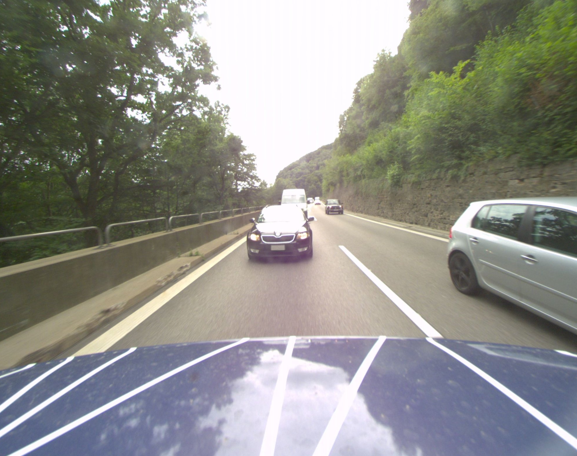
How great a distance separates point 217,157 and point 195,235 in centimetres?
1998

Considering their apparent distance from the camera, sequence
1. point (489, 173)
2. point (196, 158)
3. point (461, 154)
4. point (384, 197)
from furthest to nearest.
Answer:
point (196, 158)
point (384, 197)
point (461, 154)
point (489, 173)

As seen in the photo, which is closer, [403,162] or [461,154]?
[461,154]

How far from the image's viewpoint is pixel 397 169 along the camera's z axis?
54.7ft

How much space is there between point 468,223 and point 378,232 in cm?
857

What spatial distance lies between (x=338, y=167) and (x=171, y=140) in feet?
102

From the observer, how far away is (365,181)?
2647 cm

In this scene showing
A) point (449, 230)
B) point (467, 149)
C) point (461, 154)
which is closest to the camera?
point (449, 230)

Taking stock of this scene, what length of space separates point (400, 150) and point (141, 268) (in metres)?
15.8

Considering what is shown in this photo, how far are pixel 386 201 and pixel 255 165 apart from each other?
4161 cm

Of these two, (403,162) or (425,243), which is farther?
(403,162)

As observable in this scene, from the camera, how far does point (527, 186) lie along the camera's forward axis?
7.21 metres

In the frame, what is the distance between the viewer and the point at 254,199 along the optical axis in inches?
2046

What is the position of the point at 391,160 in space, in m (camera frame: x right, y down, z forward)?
(7.58, -4.93, 18.97)

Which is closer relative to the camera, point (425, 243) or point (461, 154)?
point (425, 243)

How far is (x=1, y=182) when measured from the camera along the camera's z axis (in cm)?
819

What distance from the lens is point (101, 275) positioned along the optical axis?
15.1 ft

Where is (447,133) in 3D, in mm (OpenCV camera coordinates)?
(6809, -4015, 10897)

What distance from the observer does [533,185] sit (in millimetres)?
7006

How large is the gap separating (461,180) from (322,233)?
632 cm

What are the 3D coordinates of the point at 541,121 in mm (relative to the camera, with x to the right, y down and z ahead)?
(6860, -2877, 6817)

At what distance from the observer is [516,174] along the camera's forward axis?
765cm

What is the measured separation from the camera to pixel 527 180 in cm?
727
